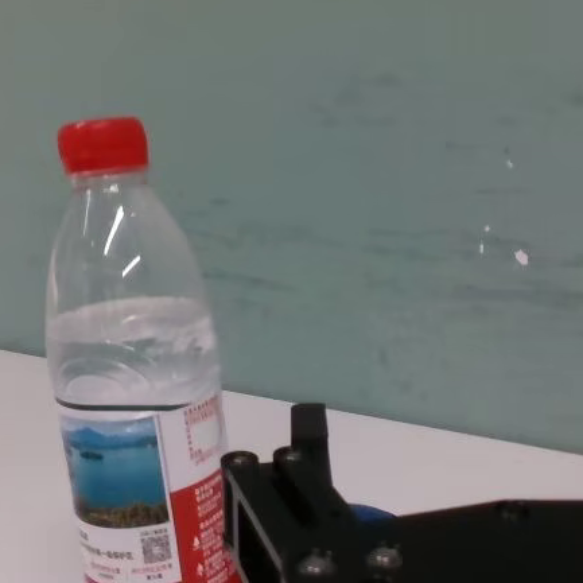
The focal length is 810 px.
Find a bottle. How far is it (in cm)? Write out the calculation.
Location: (131, 342)
Edge pixels: (51, 382), (217, 361)
Size in the image = sqrt((217 - 51)^2 + (382 - 361)^2) = 167 px
Actual size ≈ 6.1 cm
Distance from the camera = focal length * actual size / size in the image = 810 * 6.1 / 167 = 29.6 cm
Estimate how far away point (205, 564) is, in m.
0.31
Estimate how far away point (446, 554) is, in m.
0.11
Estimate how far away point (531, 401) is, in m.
0.53
